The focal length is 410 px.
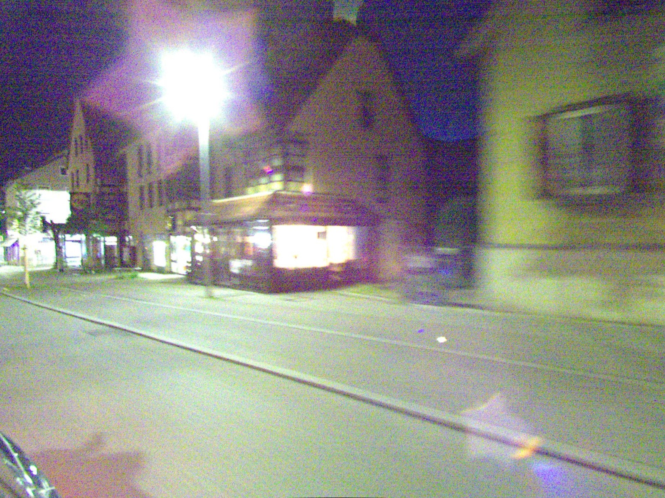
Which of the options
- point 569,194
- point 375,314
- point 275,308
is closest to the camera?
point 569,194

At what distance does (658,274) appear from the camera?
20.6ft

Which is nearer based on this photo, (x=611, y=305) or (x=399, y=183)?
(x=611, y=305)

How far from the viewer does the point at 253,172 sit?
2051 centimetres

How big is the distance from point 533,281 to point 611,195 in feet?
6.14

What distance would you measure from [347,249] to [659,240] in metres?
10.4

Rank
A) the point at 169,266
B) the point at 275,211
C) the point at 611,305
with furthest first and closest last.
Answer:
1. the point at 169,266
2. the point at 275,211
3. the point at 611,305

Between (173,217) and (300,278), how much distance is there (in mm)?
13126

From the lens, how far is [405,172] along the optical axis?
21.1 metres

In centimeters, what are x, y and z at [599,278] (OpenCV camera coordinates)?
(444, 47, 680)

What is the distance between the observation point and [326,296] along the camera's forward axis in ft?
45.7

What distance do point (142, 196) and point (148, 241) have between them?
3308 mm

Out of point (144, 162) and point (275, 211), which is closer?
point (275, 211)

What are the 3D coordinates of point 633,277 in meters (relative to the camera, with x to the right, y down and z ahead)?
(4.80, 0.45, 6.50)

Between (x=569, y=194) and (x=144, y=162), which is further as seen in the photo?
(x=144, y=162)

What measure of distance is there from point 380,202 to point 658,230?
14087mm

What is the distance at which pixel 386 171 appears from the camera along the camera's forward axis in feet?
66.5

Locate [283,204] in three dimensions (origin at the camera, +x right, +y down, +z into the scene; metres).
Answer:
(-1.68, -1.47, 14.29)

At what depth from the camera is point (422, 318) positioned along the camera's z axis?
26.5 feet

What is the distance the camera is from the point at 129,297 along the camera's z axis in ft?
49.7

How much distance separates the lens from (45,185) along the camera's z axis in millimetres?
47630

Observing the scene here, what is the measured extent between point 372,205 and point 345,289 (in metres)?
5.43

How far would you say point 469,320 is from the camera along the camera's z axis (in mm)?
7680
